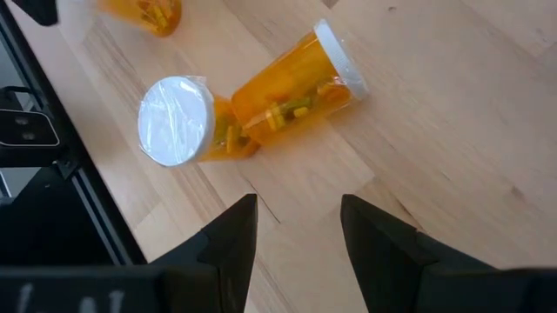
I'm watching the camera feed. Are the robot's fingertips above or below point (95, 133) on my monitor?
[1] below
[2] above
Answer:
[1] below
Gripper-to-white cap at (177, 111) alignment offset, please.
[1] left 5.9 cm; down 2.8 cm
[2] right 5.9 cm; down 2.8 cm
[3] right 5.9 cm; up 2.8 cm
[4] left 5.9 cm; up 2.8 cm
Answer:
[4] left 5.9 cm; up 2.8 cm
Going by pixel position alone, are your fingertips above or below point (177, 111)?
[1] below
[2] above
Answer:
[1] below
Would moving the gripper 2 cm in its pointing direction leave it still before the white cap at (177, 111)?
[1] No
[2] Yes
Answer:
[2] Yes
